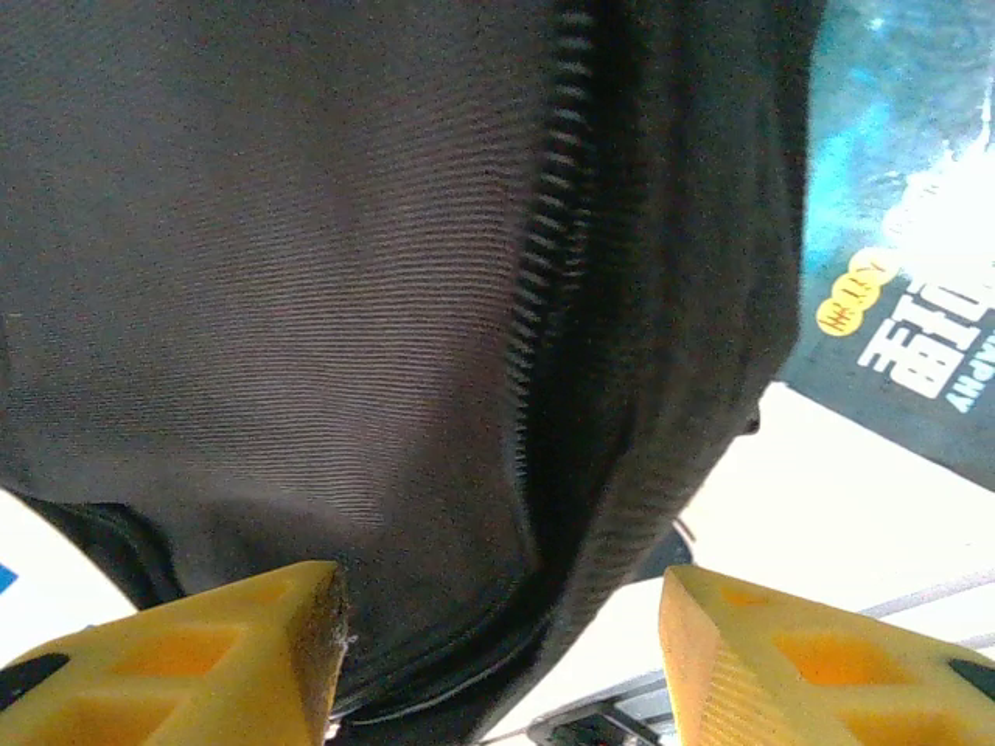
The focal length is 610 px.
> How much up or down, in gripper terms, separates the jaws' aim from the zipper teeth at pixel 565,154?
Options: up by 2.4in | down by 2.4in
up by 2.4in
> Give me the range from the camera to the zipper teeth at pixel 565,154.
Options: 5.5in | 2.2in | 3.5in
3.5in
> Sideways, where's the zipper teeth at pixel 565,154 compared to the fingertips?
Right by 0.3in
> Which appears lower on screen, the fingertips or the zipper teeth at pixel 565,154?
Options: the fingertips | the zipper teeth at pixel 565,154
the fingertips
